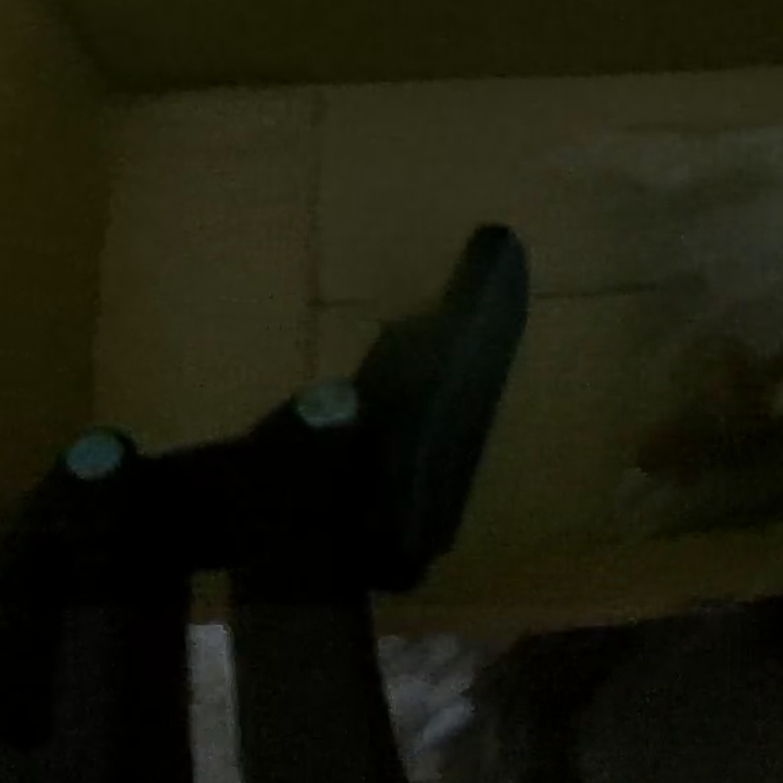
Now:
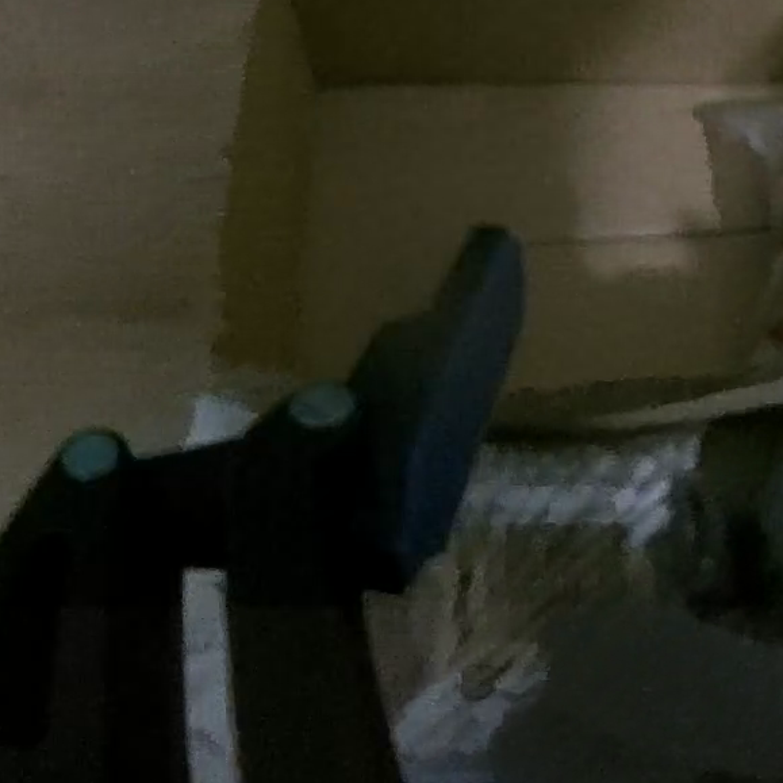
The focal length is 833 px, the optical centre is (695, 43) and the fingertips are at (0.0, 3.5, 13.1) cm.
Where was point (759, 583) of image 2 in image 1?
out of view
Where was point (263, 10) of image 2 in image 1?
out of view
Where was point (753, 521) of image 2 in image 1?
[562, 763]
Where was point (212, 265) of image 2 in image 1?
out of view
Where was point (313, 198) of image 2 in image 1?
[110, 235]
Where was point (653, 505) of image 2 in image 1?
[450, 699]
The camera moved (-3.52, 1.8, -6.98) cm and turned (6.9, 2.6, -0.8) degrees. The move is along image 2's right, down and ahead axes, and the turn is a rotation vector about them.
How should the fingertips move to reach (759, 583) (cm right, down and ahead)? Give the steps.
Match in image 1: out of view, so can't triangulate
Estimated depth ~ 14.0 cm
Right of the camera ~ 1.3 cm
Down from the camera ~ 10.8 cm
Offset = (right, down, depth) - fingertips = (1.3, 10.8, 14.0) - (0.0, 3.5, 13.1) = (1.3, 7.3, 0.9) cm
Between the fingers? no
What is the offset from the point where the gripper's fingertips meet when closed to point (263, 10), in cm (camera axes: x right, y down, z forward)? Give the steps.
Match in image 1: out of view, so can't triangulate
Estimated depth ~ 17.4 cm
Right of the camera ~ -10.0 cm
Down from the camera ~ -0.8 cm
Offset = (right, down, depth) - fingertips = (-10.0, -0.8, 17.4) - (0.0, 3.5, 13.1) = (-10.0, -4.3, 4.3) cm
Between the fingers? no
